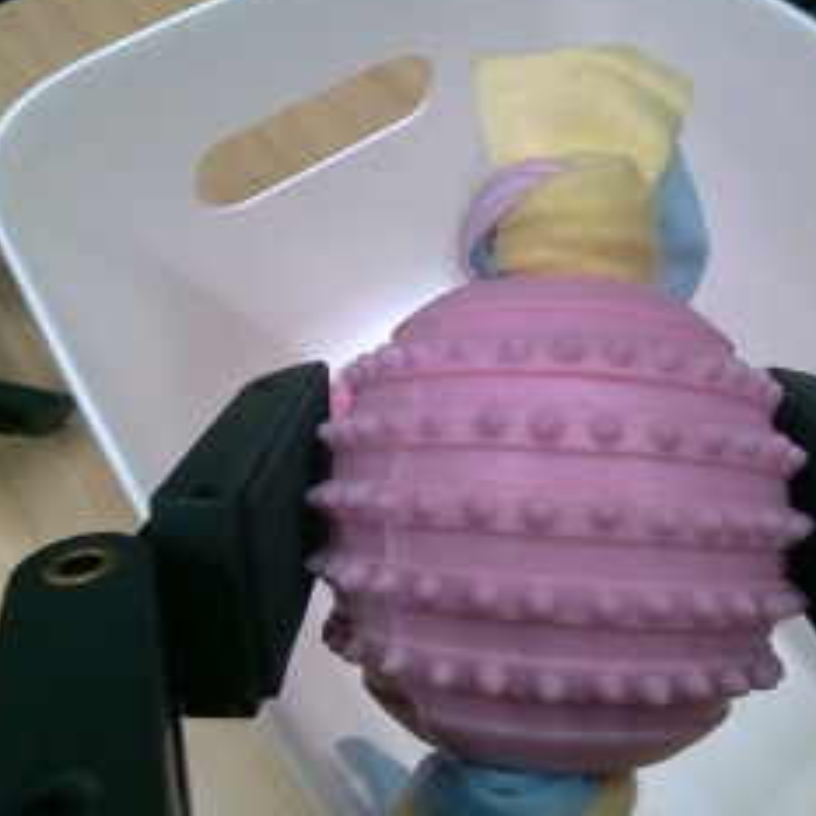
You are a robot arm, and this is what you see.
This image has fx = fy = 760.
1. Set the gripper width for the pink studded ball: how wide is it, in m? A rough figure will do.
0.05 metres
